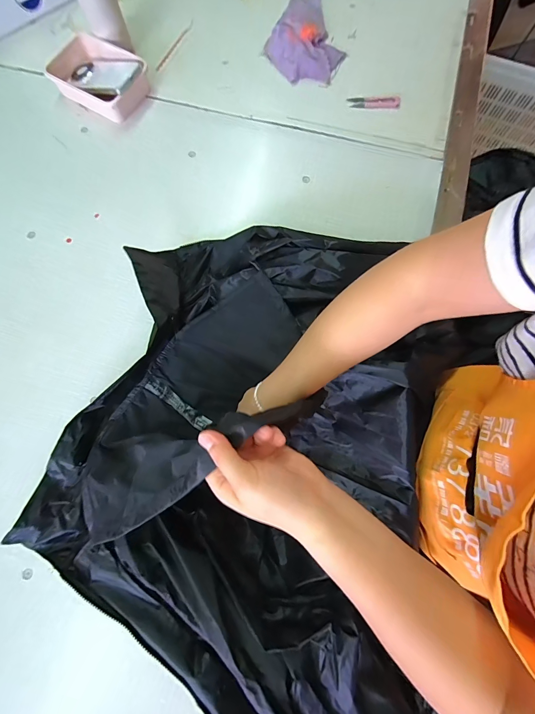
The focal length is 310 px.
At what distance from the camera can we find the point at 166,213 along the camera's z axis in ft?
1.874

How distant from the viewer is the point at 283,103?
606 mm

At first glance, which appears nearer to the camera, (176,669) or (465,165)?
(176,669)

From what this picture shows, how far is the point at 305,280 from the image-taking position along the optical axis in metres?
0.462

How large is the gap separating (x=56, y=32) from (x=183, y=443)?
3.127 ft

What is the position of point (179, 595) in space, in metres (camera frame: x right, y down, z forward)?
(-0.105, 0.283, 0.370)

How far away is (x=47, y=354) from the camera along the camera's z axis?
0.503 m

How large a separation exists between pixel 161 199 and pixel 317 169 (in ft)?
0.964

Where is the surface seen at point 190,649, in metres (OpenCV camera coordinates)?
(-0.092, 0.351, 0.372)

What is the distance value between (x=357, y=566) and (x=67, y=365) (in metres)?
0.492

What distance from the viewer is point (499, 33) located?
160.1 centimetres

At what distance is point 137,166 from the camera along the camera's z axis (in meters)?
0.587

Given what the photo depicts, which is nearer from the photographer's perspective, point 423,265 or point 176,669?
point 423,265

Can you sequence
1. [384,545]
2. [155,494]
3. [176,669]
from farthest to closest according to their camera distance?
1. [176,669]
2. [155,494]
3. [384,545]

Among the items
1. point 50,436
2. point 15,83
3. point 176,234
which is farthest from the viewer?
point 15,83

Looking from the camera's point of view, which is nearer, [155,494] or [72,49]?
[155,494]

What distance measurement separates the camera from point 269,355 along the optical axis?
425 millimetres

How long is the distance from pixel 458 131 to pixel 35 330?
85.8cm

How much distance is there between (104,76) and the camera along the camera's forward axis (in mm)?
616

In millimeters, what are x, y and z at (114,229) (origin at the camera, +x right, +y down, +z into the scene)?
(-275, -229, 559)

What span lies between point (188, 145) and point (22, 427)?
56.9 cm

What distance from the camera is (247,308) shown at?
454 mm

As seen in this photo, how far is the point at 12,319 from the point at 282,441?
52.5 cm
